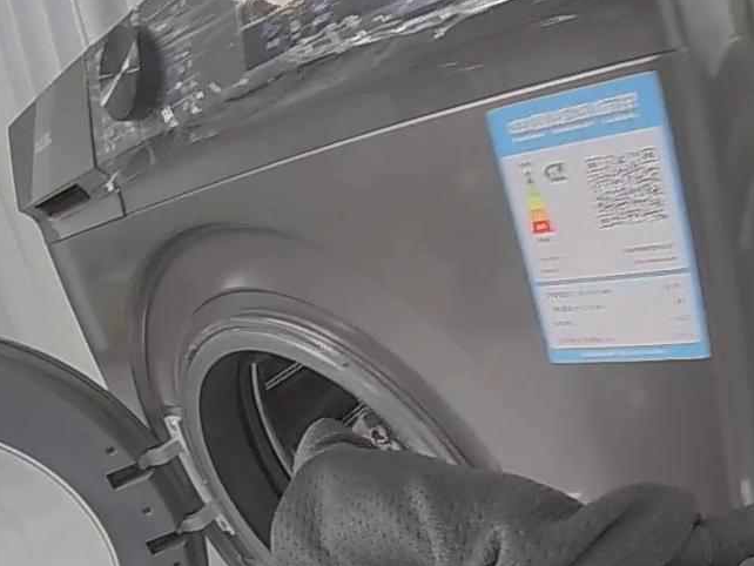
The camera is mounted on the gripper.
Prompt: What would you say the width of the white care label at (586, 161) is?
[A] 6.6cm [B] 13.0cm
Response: A

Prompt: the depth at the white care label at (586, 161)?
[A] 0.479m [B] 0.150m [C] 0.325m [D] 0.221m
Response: D

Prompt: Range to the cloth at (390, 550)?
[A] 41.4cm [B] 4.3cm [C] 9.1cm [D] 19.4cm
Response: C

